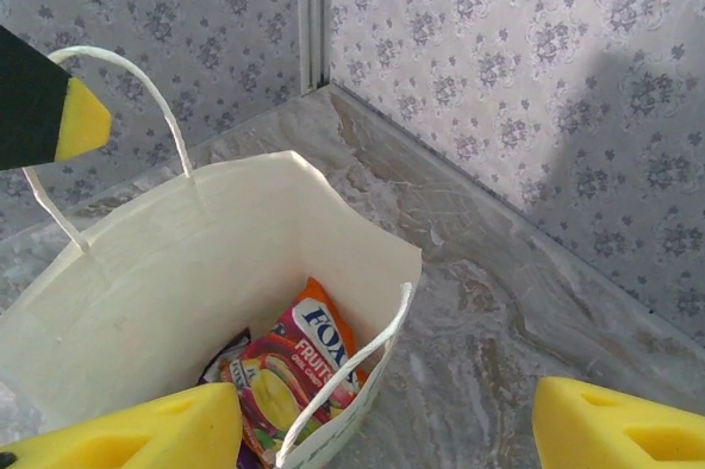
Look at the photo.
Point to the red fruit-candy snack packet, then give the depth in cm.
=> 299,357, 39.3 cm
